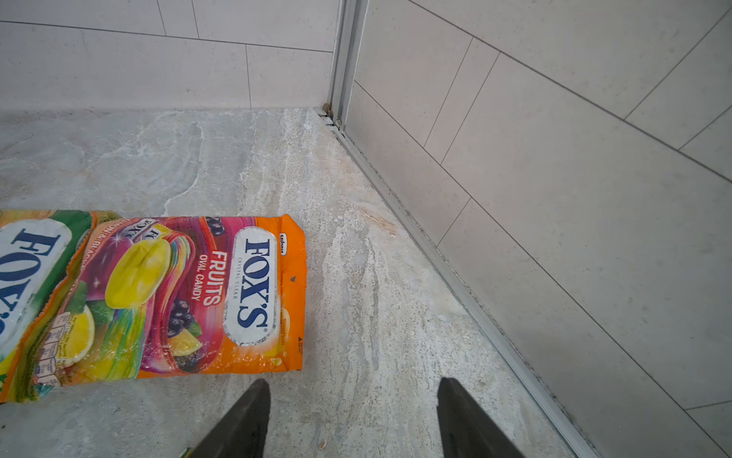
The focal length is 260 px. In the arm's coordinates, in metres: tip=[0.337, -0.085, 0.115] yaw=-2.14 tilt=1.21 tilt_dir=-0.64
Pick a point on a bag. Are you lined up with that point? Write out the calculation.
Bag: at (181, 296)
Where the gripper would land, going straight down: (319, 440)
Offset right in the picture ≈ -0.104 m
Offset up in the picture ≈ 0.069 m
Picture right, in the arm's axes = (cos(yaw), sin(yaw)) = (cos(-2.14), sin(-2.14)) = (-0.539, -0.842)
Picture up, in the arm's axes = (-sin(yaw), cos(yaw)) = (0.842, -0.539)
Move = offset right · picture right + offset up · picture up = -0.104 · (-0.539, -0.842) + 0.069 · (0.842, -0.539) = (0.114, 0.050) m
Target = tip + move = (0.337, -0.085) + (0.114, 0.050) = (0.451, -0.035) m
Distance to move = √(0.114² + 0.050²) = 0.124 m
Lined up (within 0.02 m)? 0.124 ≥ 0.02, so no
